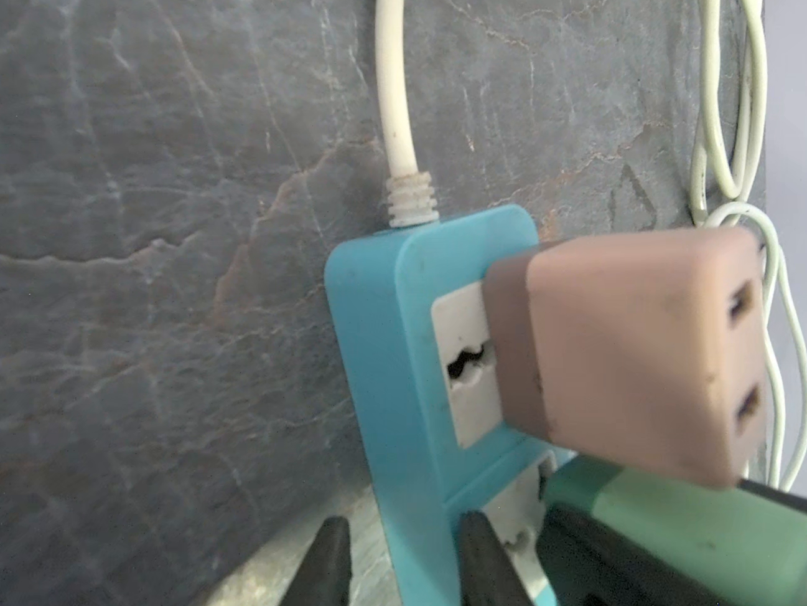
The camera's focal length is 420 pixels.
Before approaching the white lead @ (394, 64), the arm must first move 0.1 centimetres to the right and 9.0 centimetres up.
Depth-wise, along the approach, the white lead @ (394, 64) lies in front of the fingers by 6.4 centimetres.
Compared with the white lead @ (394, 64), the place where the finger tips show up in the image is lower.
